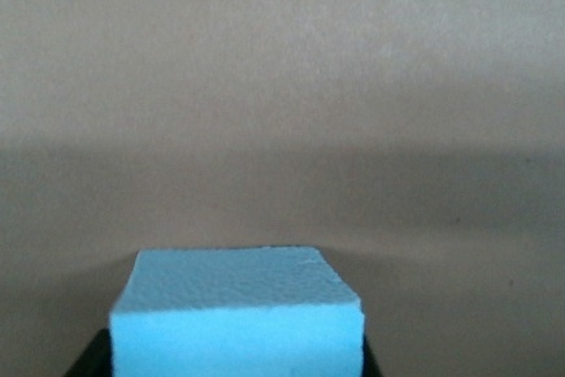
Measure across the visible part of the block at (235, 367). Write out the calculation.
True size ~ 6.1 cm
Edges: (113, 367), (361, 367)
Apparent size = 361 - 113 = 248 px
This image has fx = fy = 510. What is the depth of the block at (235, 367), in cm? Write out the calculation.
Distance = focal length * true size / apparent size = 510 * 6.1 / 248 = 12.5 cm
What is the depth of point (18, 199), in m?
0.162
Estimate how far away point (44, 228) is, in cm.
16.4
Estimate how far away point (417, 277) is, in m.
0.191
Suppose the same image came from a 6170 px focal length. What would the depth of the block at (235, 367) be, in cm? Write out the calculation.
Distance = focal length * true size / apparent size = 6170 * 6.1 / 248 = 151.8 cm
